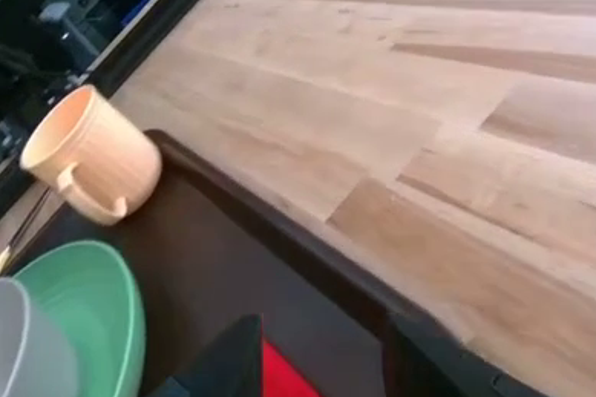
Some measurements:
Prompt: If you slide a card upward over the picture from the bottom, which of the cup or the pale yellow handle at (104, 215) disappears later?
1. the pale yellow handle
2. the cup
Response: 2

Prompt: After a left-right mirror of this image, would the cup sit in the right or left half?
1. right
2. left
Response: 1

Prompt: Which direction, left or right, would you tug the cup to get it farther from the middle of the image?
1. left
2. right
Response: 1

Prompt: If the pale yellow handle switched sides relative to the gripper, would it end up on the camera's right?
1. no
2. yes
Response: 2

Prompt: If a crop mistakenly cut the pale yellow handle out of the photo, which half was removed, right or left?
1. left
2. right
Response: 1

